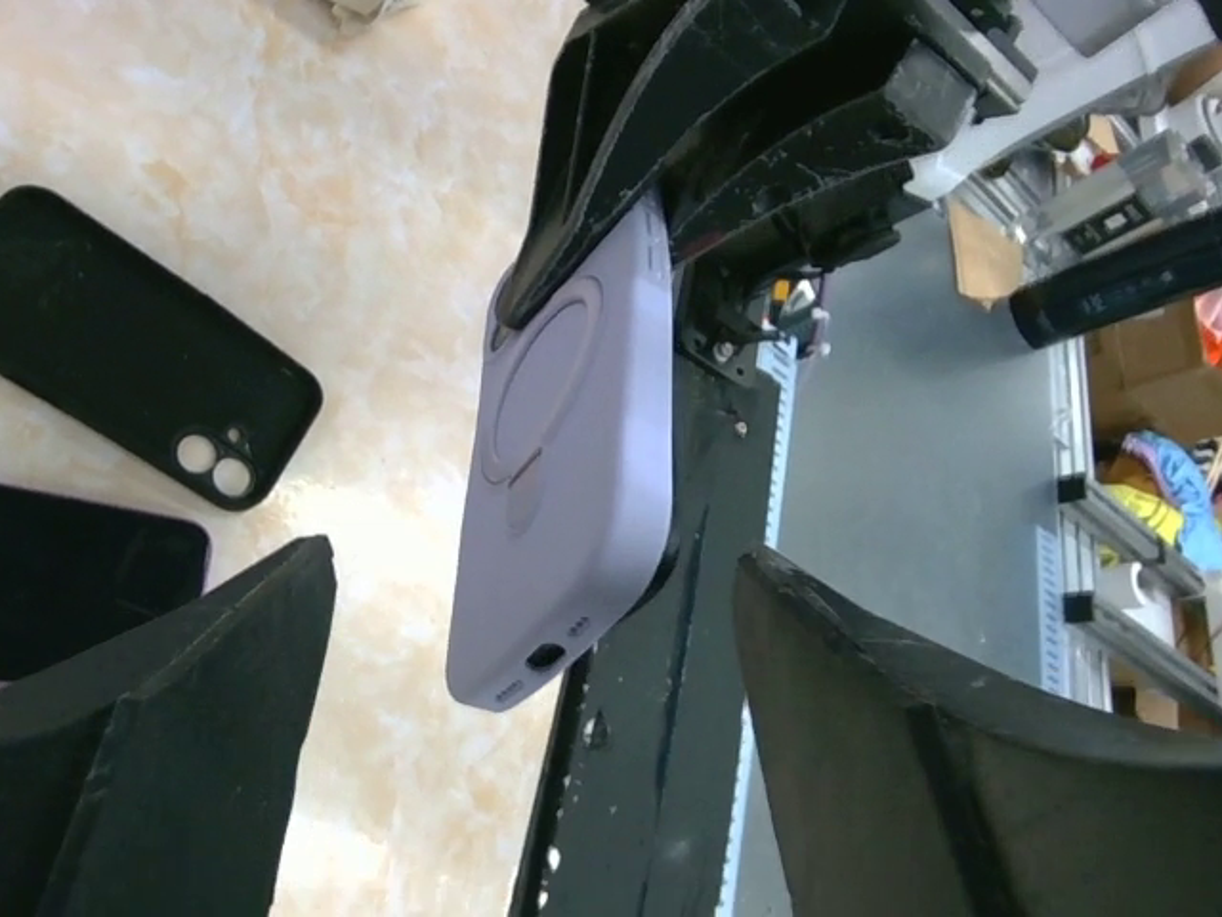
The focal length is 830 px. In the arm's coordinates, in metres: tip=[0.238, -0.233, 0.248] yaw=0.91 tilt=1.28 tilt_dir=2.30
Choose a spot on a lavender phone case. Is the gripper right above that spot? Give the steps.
Lavender phone case: at (569, 486)
Going straight down, the gripper lands at: (224, 674)
Offset right in the picture ≈ 0.011 m
Offset up in the picture ≈ 0.017 m
Picture right, in the arm's axes = (cos(yaw), sin(yaw)) = (cos(0.91), sin(0.91)) = (0.614, 0.790)
Picture up, in the arm's axes = (-sin(yaw), cos(yaw)) = (-0.790, 0.614)
Move = offset right * picture right + offset up * picture up = 0.011 * (0.614, 0.790) + 0.017 * (-0.790, 0.614) = (-0.007, 0.019) m
New position = tip + move = (0.238, -0.233) + (-0.007, 0.019) = (0.231, -0.214) m
Length of the move = sqrt((-0.007)^2 + 0.019^2) = 0.02025 m
Lined up (within 0.02 m)? 0.02025 >= 0.02, so no
